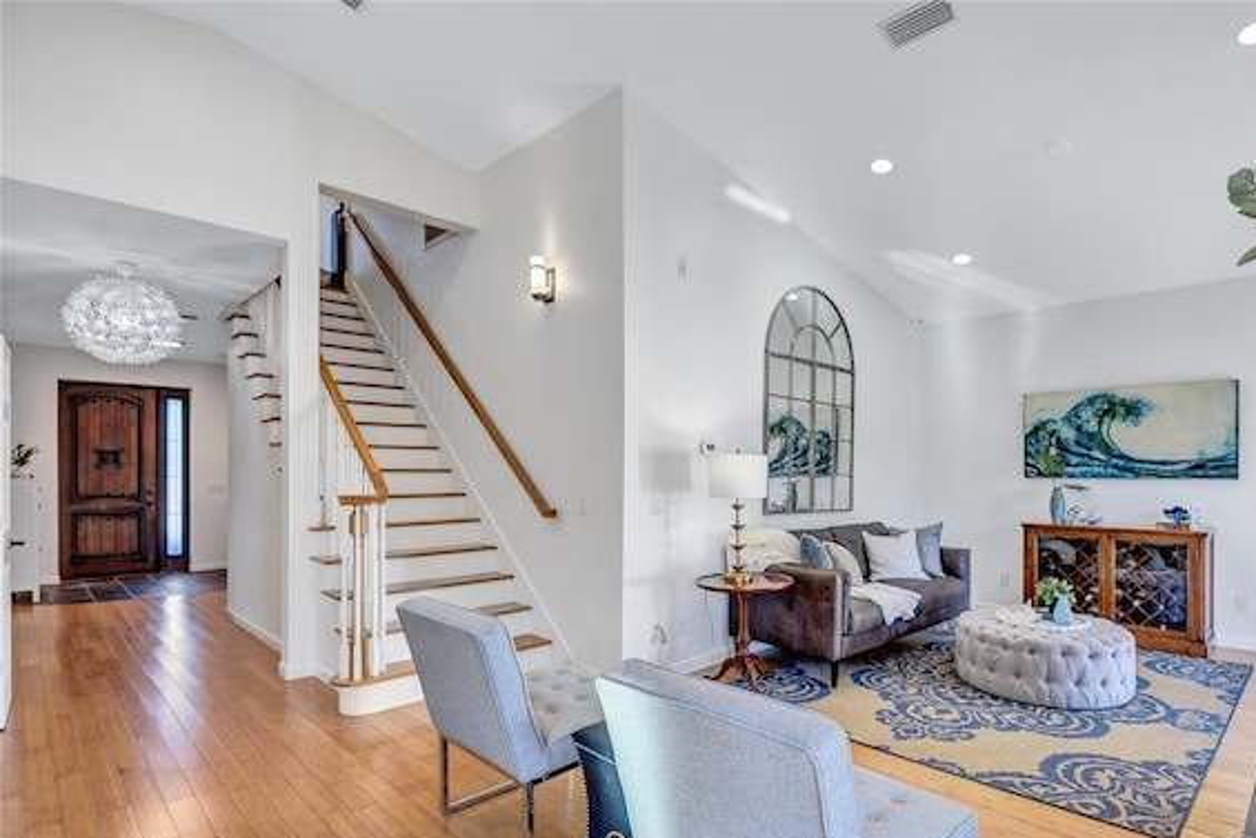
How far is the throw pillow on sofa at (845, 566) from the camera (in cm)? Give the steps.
Endpoints: (830, 541), (860, 585)
Actual size ≈ 38.4 cm
Apparent size = √((860 - 830)² + (585 - 541)²) = 53 px
Focal length ≈ 680 px
Distance from the camera = focal length · actual size / apparent size = 680 · 38.4 / 53 = 492.7 cm
